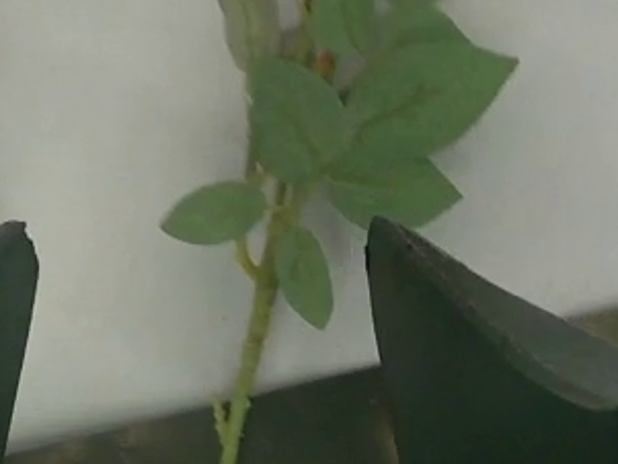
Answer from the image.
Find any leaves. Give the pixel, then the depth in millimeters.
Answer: (370, 122), 256 millimeters
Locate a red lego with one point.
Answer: Not in frame
